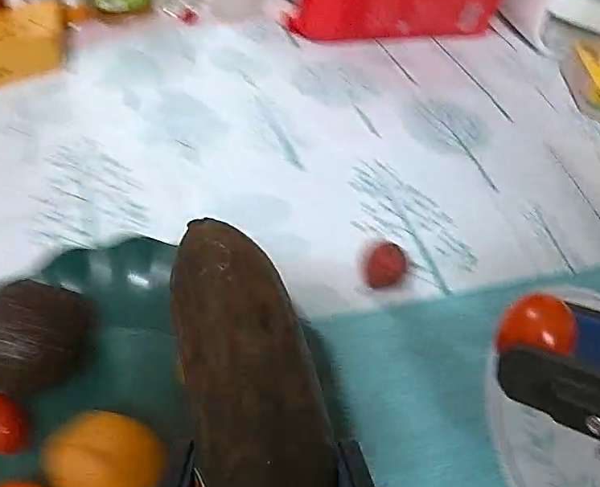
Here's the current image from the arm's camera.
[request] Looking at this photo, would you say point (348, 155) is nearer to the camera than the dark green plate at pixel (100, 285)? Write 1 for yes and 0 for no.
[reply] 0
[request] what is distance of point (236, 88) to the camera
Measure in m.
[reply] 0.436 meters
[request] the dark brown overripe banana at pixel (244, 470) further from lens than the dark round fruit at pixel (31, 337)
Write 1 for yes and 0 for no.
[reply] 0
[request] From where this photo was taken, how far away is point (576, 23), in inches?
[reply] 21.2 inches
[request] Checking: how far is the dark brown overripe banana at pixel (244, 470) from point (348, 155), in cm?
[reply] 32.6 centimeters
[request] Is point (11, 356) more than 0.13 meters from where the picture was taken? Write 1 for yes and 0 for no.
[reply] 1
